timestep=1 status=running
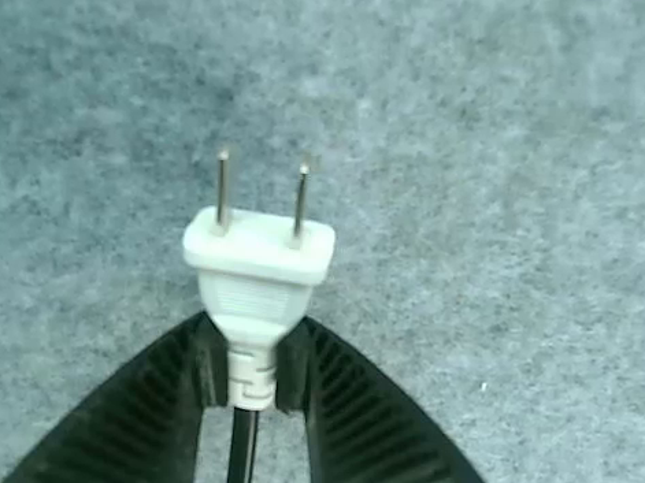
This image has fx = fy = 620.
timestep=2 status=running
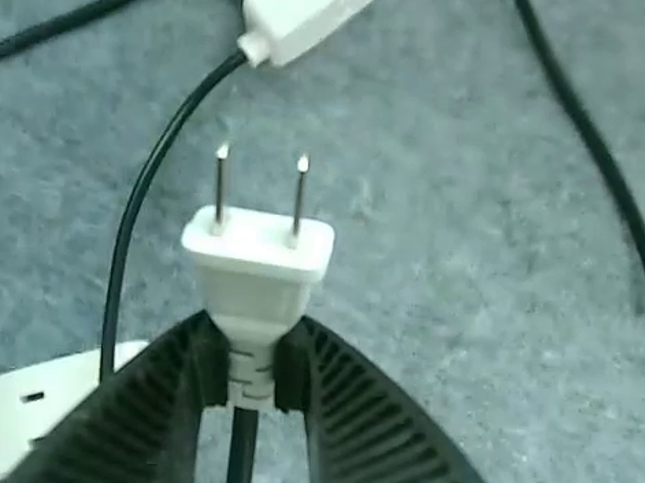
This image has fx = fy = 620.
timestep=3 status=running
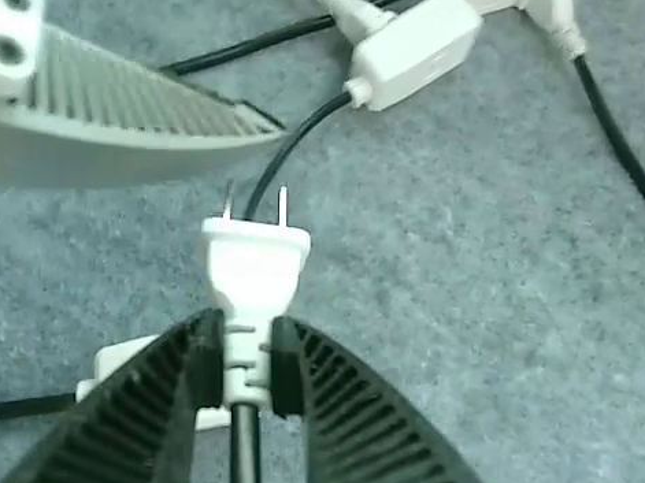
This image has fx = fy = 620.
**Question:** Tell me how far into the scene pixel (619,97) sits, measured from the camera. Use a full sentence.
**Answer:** From where the picture was taken, pixel (619,97) is about 10.3 inches away.

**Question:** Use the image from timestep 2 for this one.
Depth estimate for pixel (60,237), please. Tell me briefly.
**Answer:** Pixel (60,237) has a depth from the camera of 7.5 inches.

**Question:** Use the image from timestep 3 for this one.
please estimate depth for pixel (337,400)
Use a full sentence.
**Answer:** The distance between the camera and pixel (337,400) comes out to 4.1 inches.

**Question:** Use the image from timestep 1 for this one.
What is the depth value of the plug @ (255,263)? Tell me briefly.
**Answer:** The camera is separated from the plug @ (255,263) by 3.9 inches.

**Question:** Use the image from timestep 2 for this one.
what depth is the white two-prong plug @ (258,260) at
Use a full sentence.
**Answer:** From where the picture was taken, the white two-prong plug @ (258,260) is about 3.9 inches away.

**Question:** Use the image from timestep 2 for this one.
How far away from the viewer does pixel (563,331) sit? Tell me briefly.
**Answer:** The photo places pixel (563,331) at a depth of 8.1 inches.

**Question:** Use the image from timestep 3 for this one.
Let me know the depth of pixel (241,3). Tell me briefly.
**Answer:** Pixel (241,3) appears at a camera distance of 10.0 inches.

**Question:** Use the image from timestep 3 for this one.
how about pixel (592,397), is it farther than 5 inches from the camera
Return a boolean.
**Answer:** true

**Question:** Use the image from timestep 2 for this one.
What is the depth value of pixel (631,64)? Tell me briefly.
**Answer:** From the lens, pixel (631,64) is about 8.9 inches away.

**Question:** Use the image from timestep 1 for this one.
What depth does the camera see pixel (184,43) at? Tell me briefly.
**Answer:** From the lens, pixel (184,43) is about 5.0 inches away.

